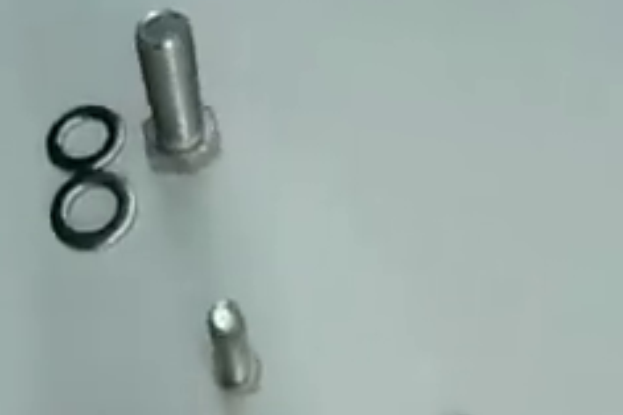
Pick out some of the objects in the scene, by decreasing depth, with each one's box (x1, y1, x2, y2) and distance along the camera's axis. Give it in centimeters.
- silver metal bolt: [135, 11, 219, 172], 20.6 cm
- silver metal bolt: [206, 299, 261, 394], 17.0 cm

